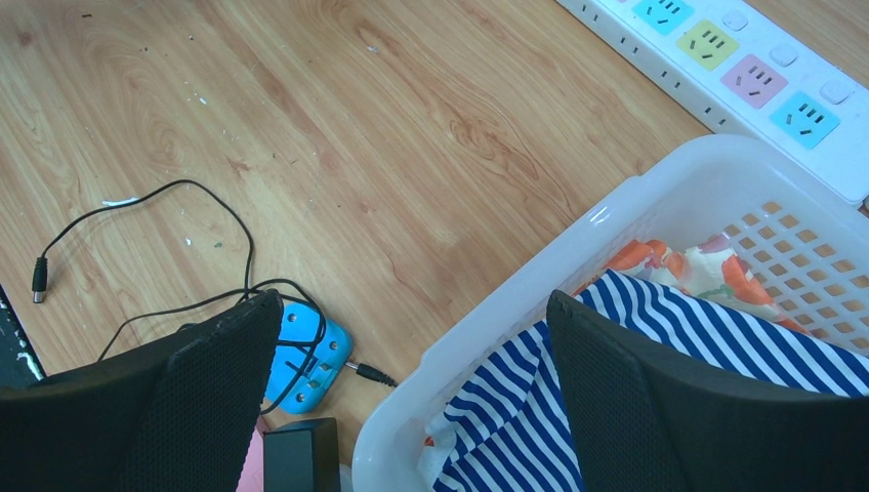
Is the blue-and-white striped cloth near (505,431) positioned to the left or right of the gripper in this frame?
Right
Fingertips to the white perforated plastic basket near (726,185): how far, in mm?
189 millimetres
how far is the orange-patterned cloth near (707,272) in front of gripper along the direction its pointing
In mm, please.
68 millimetres
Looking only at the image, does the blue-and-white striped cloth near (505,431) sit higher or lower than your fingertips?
Lower
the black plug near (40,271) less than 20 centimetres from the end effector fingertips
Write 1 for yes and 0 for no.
0
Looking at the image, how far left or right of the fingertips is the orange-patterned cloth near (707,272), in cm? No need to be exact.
16 centimetres to the right
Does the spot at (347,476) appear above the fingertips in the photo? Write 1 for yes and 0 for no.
0
